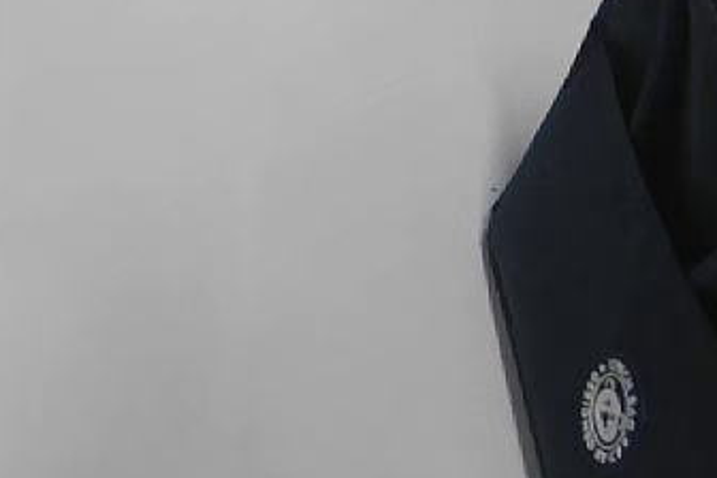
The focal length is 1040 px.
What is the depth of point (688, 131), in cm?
34.2
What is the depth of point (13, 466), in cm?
37.2
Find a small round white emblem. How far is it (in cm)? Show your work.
Location: (609, 415)
Edges: (608, 359), (608, 464)
Span in the image = 464 - 359 = 105 px
Real span ≈ 3.3 cm
Distance from the camera = focal length · real span / span in the image = 1040 · 3.3 / 105 = 32.7 cm
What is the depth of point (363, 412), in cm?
39.5
